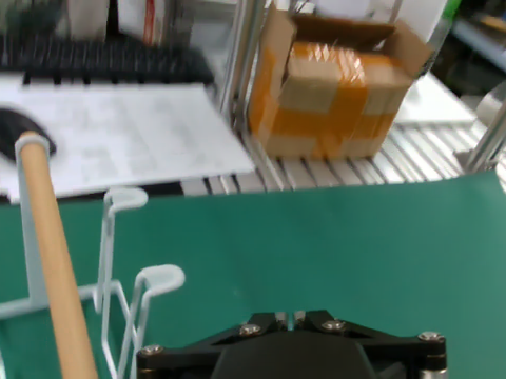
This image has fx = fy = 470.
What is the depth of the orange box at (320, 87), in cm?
69.2
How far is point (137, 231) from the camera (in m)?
0.526
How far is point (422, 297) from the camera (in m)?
0.569
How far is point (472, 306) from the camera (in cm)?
58.0
